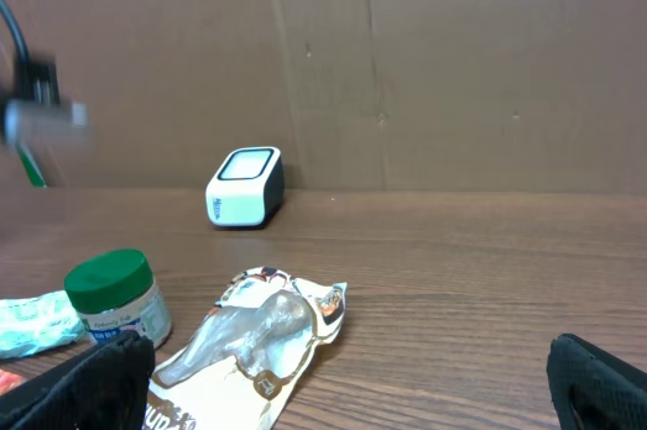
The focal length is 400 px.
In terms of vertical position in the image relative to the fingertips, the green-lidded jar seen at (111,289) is further up.
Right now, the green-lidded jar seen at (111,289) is 313 mm from the gripper tips.
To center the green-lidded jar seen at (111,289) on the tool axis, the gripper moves 205 mm left and 129 mm down.
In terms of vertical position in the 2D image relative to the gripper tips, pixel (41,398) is further down.
